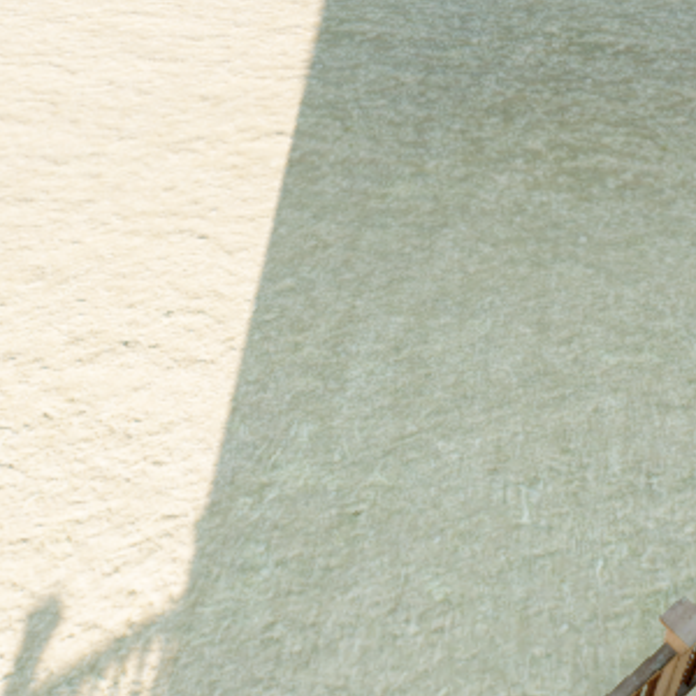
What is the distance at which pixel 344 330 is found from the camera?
20.4 ft

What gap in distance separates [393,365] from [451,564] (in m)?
1.79

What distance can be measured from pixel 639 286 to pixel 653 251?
22.3 inches

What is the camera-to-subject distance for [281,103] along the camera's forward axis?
9.53m

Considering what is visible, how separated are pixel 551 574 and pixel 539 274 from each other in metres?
2.94

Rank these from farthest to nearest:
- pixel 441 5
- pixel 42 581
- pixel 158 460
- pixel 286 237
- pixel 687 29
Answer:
pixel 441 5 → pixel 687 29 → pixel 286 237 → pixel 158 460 → pixel 42 581

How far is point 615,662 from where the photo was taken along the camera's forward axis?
3961mm

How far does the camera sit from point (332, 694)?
162 inches

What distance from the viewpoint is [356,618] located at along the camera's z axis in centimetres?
439

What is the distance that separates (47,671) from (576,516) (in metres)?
3.14

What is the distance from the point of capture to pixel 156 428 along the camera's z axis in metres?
5.68

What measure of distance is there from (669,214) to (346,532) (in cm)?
457

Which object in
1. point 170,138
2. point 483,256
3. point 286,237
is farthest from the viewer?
point 170,138

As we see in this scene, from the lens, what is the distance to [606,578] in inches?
170

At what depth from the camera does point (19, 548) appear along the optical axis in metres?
5.08

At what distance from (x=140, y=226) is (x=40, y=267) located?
0.96 meters

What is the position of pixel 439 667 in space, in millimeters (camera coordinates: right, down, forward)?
(530, 1733, 4108)

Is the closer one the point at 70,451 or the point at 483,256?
the point at 70,451

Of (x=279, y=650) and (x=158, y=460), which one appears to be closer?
(x=279, y=650)

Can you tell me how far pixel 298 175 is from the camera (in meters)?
8.16

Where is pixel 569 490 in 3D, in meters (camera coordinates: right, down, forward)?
(1.49, 0.94, 4.79)

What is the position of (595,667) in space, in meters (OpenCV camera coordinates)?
(1.37, 1.74, 3.97)

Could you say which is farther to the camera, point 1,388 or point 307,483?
point 1,388
